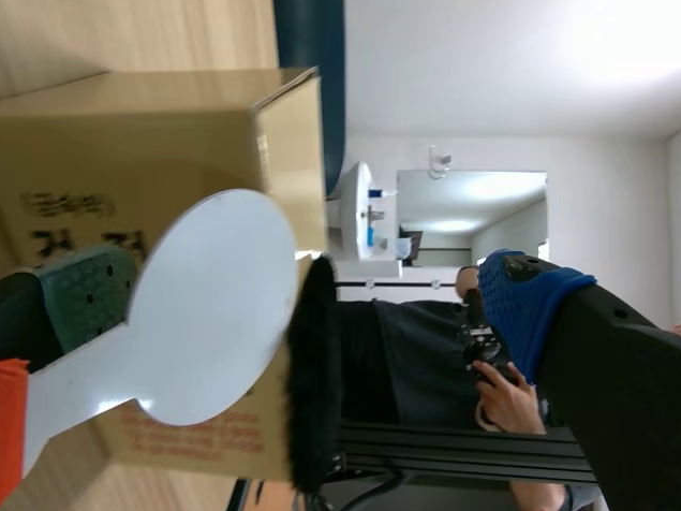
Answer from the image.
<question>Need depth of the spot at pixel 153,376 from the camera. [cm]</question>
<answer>Maybe 9.7 cm.</answer>
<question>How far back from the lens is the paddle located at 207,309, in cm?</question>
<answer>About 11.1 cm from the camera.</answer>
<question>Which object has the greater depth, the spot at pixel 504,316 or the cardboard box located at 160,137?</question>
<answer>the cardboard box located at 160,137</answer>
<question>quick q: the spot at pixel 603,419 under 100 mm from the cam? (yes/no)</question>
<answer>Yes.</answer>
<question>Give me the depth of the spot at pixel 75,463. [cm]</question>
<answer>Roughly 19.5 cm.</answer>
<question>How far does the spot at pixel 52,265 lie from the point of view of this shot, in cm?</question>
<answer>I'd estimate 9.0 cm.</answer>
